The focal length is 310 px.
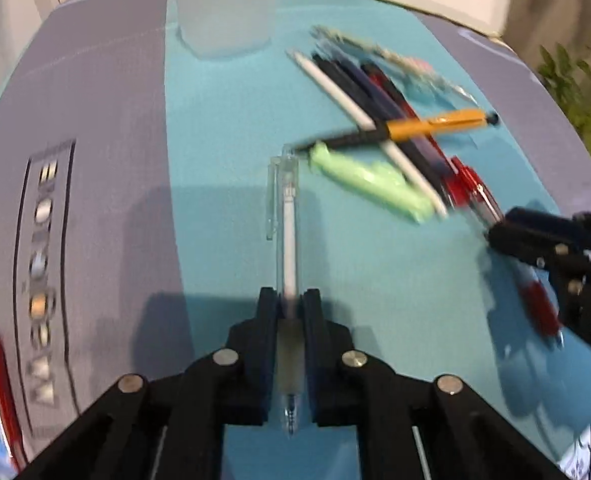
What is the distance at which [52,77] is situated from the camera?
16.8 centimetres

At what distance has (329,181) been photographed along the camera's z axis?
156 mm

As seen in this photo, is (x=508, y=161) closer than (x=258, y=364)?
No

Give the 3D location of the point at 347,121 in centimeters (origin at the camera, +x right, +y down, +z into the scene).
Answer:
(3.1, -7.1, 17.3)

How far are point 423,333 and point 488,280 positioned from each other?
52 millimetres

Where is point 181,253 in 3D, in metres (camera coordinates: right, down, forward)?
(-0.051, 0.007, 0.132)

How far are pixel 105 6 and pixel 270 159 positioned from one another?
292mm

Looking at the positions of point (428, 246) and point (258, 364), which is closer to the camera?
point (258, 364)

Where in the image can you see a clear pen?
(288, 223)

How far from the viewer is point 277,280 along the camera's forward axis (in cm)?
13.1

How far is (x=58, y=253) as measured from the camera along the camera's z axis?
12.3 cm

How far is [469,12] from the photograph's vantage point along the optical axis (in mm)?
247

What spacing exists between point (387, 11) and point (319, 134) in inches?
8.21

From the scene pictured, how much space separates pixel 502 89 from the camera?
22.0 cm

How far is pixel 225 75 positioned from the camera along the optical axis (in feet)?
0.589

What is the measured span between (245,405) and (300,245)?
3.33 inches

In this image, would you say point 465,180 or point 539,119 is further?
point 539,119

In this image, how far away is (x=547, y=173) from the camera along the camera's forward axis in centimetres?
18.5
